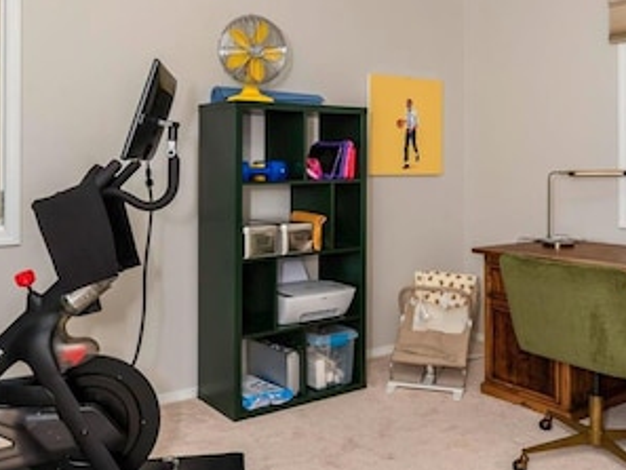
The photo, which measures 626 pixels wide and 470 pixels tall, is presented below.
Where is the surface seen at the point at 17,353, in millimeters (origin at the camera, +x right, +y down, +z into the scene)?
(-978, 383, 2395)

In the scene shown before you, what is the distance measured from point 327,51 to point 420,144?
880 millimetres

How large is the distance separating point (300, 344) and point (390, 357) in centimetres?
84

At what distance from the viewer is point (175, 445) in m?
3.06

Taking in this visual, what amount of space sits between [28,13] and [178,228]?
120cm

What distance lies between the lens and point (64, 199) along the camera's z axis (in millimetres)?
2378

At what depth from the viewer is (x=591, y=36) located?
3741 mm

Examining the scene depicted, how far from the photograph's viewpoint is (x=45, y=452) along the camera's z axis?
2.40m

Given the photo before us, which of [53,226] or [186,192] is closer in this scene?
[53,226]

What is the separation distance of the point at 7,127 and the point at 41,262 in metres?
0.61

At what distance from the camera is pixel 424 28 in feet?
14.1

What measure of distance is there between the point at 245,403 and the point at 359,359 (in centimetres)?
69

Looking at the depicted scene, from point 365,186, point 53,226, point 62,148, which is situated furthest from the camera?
point 365,186

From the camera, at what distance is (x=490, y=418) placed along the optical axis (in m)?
3.31

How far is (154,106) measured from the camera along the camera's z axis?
2492 millimetres

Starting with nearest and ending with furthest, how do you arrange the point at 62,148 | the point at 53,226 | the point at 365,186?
1. the point at 53,226
2. the point at 62,148
3. the point at 365,186

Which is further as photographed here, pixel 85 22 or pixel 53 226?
pixel 85 22

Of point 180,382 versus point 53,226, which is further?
point 180,382

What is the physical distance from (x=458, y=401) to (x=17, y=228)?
2239mm

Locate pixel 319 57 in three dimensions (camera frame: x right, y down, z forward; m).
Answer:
(0.04, -1.02, 3.86)

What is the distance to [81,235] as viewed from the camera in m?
2.36

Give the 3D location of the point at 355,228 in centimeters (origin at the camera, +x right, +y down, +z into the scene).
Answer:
(23, -4, 375)

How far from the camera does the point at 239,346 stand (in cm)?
330
